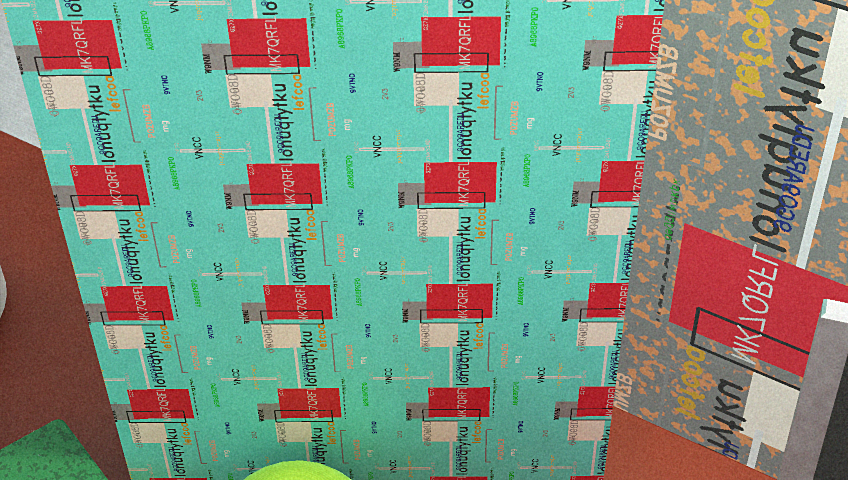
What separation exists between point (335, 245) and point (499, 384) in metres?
0.09

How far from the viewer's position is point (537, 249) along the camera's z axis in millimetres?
467

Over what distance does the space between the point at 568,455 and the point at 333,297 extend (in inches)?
4.87

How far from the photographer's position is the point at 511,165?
0.44 m

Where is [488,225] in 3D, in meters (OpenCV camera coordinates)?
(0.021, -0.005, 0.459)

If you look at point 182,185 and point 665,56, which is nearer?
point 182,185

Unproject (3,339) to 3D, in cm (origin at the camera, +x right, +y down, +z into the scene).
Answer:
(-18.7, 4.4, 63.4)

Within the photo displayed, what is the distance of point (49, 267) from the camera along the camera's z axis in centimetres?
66.5

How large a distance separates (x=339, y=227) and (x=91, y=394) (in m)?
0.20

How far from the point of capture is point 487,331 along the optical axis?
1.627ft

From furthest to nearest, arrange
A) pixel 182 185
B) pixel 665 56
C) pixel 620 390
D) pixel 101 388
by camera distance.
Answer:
pixel 620 390, pixel 665 56, pixel 101 388, pixel 182 185

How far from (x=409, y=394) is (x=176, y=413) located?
8.7cm

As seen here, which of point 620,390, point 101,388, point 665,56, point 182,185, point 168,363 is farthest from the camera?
point 620,390

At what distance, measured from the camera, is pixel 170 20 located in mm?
402

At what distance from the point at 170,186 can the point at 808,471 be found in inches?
8.28

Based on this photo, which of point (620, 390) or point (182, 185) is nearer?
point (182, 185)

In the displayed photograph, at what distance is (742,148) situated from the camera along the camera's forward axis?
0.68 metres

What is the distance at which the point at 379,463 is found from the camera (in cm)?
55.1

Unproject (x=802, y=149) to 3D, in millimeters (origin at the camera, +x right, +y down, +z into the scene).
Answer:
(175, -42, 659)

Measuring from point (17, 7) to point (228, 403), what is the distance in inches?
7.17

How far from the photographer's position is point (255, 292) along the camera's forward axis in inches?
18.98

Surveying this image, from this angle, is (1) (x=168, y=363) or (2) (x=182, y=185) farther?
(1) (x=168, y=363)

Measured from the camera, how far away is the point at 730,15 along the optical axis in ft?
2.08
